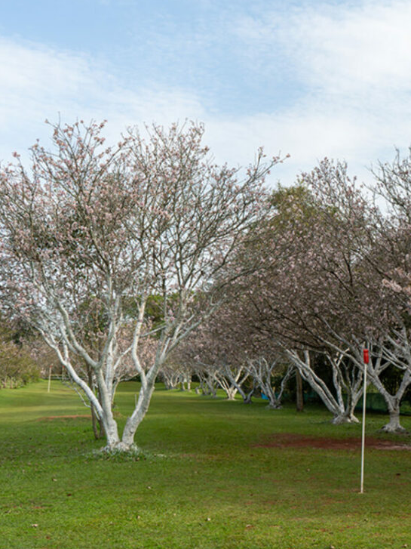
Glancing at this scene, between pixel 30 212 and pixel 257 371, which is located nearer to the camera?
pixel 30 212

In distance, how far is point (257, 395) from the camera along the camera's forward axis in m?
72.9

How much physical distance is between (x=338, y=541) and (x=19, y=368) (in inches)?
2148

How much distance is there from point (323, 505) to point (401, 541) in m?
2.72

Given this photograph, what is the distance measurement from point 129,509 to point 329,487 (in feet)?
15.3

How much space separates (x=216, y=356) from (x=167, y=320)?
29.2m

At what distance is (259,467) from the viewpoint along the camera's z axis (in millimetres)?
16116

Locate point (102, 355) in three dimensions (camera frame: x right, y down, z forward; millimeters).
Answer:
(-2908, 2289, 17584)

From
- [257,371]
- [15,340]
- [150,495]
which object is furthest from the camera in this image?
[257,371]

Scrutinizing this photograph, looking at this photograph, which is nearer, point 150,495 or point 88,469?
point 150,495

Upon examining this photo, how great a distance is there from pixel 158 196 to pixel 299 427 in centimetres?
1545

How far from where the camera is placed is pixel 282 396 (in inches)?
2048

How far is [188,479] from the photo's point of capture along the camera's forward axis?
14227mm

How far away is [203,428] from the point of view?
1093 inches

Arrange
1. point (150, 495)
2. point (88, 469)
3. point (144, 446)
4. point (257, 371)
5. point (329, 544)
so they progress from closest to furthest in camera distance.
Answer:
point (329, 544) < point (150, 495) < point (88, 469) < point (144, 446) < point (257, 371)

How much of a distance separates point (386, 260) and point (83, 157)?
29.6 feet

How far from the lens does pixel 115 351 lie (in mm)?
18597

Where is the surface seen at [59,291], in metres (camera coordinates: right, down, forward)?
(-4.15, 0.49, 17.61)

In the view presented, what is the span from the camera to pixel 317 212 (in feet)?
68.9

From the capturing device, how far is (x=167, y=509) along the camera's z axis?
36.0ft

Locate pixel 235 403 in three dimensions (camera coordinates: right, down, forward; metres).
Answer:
(2.60, 11.12, 53.26)

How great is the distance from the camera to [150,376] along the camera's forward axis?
18.0 meters
